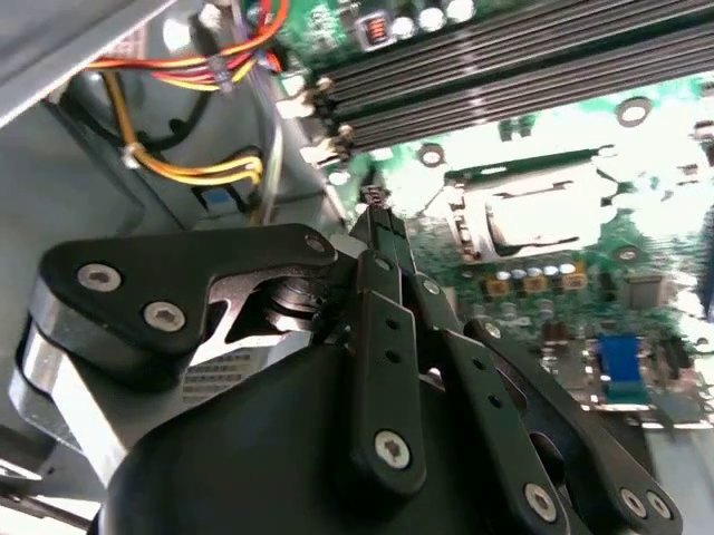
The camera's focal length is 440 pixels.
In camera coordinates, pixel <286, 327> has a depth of 11 centimeters.
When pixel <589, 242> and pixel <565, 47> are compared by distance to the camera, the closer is pixel <565, 47>.
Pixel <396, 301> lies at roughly 11 centimeters from the camera.
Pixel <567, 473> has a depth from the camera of 9 centimeters.
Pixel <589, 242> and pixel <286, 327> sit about 16 centimeters from each other.
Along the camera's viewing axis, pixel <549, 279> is 22 centimeters out.
